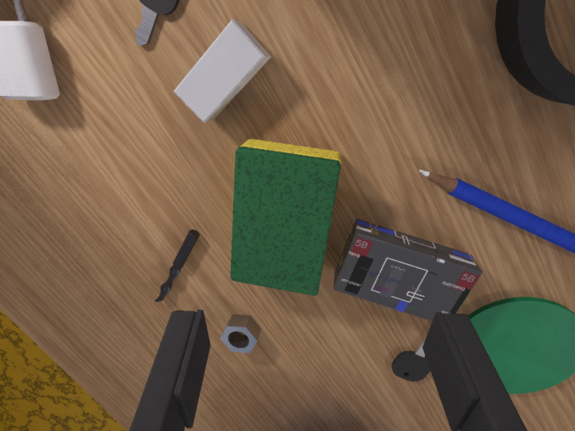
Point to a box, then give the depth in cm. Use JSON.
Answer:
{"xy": [404, 271], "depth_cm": 20.5}

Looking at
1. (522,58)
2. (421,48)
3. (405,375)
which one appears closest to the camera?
(522,58)

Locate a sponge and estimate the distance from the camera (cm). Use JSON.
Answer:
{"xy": [282, 214], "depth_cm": 19.6}

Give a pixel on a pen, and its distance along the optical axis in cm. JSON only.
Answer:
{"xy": [505, 211], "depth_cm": 19.2}

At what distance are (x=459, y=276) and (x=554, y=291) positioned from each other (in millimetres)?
73

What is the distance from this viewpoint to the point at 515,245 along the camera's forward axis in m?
0.210

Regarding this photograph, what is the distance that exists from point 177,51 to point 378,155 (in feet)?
0.423

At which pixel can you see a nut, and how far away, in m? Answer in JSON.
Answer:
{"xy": [237, 338], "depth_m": 0.271}

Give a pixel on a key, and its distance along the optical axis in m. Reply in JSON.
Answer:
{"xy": [411, 365], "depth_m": 0.258}

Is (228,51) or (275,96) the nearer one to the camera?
(228,51)

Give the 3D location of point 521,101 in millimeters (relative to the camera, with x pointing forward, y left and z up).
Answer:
(177, -122, 59)

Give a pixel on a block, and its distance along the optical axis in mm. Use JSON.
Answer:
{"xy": [222, 71], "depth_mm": 177}

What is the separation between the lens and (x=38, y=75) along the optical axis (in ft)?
0.643

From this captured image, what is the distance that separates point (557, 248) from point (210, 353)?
0.263 meters

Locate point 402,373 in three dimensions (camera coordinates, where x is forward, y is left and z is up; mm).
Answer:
(263, -89, -122)

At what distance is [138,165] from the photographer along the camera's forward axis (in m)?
0.227

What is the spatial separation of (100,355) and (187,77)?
0.885 ft

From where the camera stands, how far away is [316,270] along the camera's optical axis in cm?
20.9

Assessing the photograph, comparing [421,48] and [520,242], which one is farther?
[520,242]

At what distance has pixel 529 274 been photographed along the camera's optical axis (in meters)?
0.216

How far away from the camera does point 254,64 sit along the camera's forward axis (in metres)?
0.173

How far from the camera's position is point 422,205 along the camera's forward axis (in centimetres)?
20.8

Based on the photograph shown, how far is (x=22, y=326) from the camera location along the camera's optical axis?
314 millimetres
